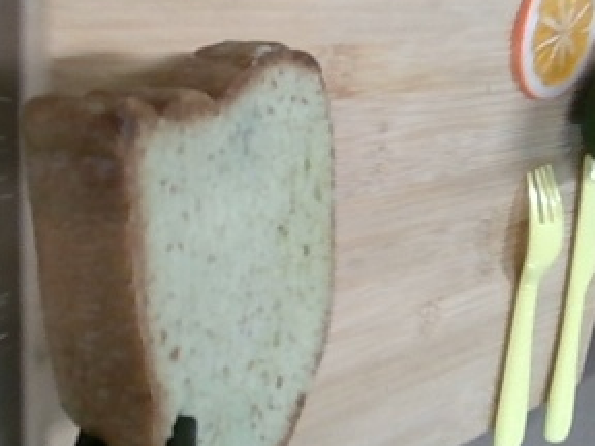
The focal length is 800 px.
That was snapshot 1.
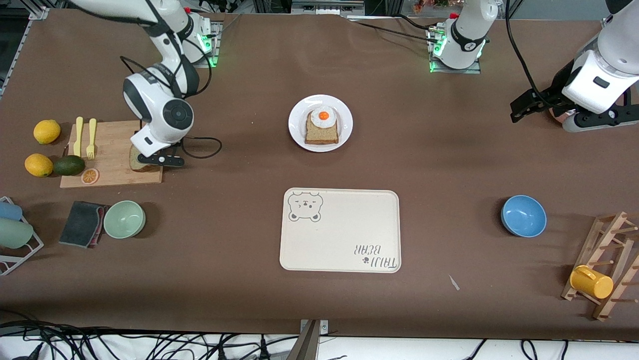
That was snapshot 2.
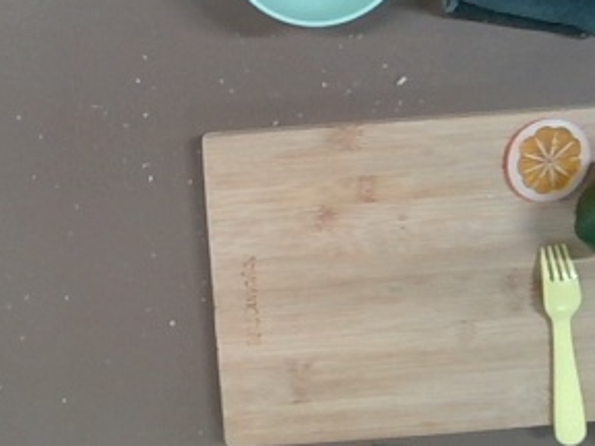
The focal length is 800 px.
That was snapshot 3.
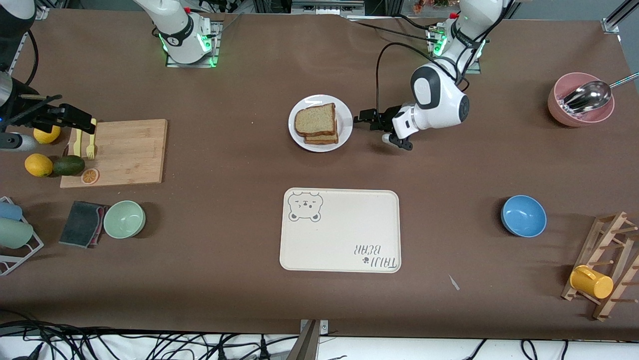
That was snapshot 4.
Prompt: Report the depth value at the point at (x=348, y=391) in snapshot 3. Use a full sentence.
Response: The z-distance from the camera to the point at (x=348, y=391) in snapshot 3 is 60.4 cm.

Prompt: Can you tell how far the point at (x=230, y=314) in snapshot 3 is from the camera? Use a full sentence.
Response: In camera coordinates, the point at (x=230, y=314) in snapshot 3 has a depth of 57.6 cm.

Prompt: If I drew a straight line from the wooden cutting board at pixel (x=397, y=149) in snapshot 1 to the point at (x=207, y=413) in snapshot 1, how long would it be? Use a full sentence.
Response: From the wooden cutting board at pixel (x=397, y=149) in snapshot 1 to the point at (x=207, y=413) in snapshot 1 it is 16.3 cm.

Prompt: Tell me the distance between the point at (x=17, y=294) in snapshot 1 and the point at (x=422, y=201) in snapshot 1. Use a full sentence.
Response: From the point at (x=17, y=294) in snapshot 1 to the point at (x=422, y=201) in snapshot 1 it is 16.6 cm.

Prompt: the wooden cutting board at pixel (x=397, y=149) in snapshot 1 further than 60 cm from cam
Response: Nope

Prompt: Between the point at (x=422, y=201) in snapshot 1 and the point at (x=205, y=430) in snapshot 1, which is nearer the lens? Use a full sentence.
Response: For the point at (x=205, y=430) in snapshot 1 versus the point at (x=422, y=201) in snapshot 1, closer to the camera is the point at (x=205, y=430) in snapshot 1.

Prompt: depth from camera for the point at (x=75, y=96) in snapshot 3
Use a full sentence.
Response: Seen from the camera, the point at (x=75, y=96) in snapshot 3 lies at a depth of 53.1 cm.

